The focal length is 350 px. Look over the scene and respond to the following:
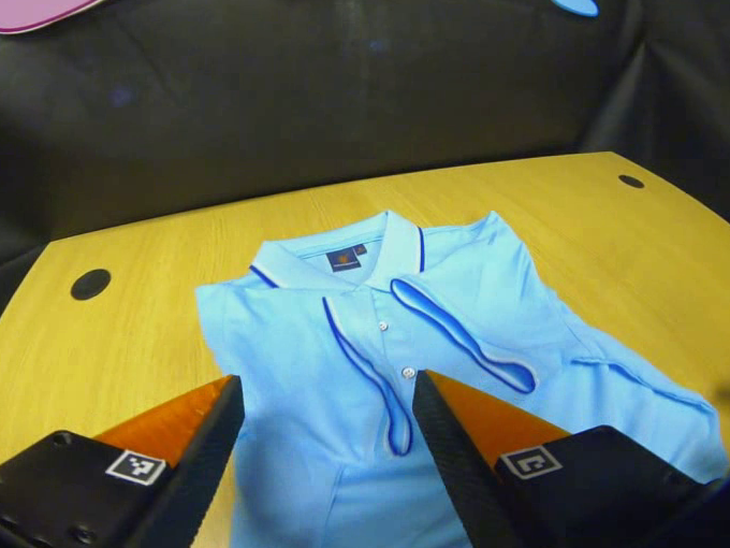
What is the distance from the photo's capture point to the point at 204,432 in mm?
94

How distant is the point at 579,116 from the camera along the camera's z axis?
0.480m

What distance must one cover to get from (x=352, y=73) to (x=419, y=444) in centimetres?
41.3

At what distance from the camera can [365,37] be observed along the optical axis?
0.309 meters

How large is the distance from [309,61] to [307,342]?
33.4 centimetres

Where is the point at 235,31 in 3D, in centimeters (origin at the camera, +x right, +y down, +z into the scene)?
(-13.1, -29.2, 26.0)

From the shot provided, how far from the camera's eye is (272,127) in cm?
35.9

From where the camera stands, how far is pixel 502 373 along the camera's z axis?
0.699ft

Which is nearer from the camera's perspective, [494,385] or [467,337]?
[494,385]

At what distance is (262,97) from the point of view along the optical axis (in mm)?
328

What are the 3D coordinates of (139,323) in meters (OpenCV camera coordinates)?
(-0.197, 0.055, 0.254)

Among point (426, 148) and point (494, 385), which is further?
point (426, 148)

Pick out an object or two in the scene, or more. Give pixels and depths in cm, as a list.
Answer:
- shirt (325,387): 21.5 cm
- bench (90,355): 22.0 cm

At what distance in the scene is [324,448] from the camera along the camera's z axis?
179mm

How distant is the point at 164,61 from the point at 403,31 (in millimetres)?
282

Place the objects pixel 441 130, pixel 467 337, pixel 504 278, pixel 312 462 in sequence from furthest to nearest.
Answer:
1. pixel 441 130
2. pixel 504 278
3. pixel 467 337
4. pixel 312 462

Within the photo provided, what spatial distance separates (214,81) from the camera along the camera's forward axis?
294mm

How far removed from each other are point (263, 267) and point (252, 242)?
0.060 meters
